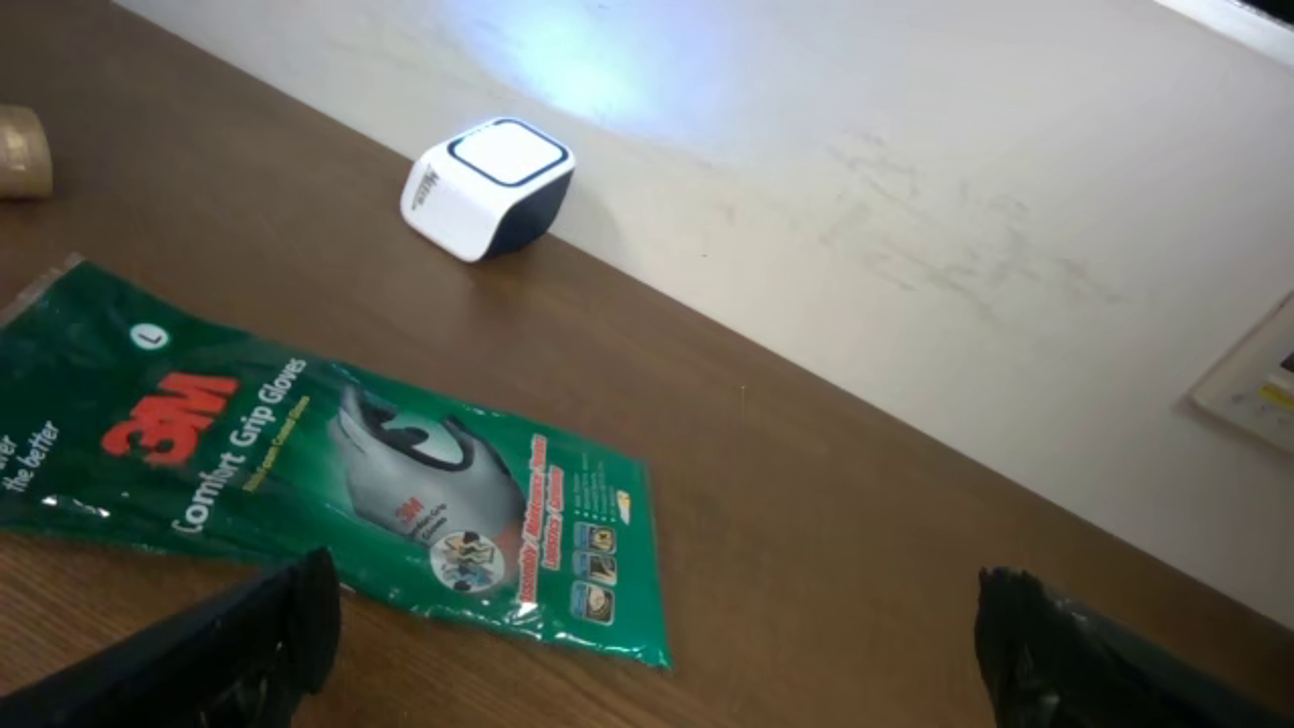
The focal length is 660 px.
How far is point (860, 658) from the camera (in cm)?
34.5
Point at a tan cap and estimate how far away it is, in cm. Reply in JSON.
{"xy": [29, 170], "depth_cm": 35.0}
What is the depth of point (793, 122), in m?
0.560
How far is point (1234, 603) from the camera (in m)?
0.603
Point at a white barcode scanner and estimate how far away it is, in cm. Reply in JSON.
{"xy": [488, 183], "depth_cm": 50.8}
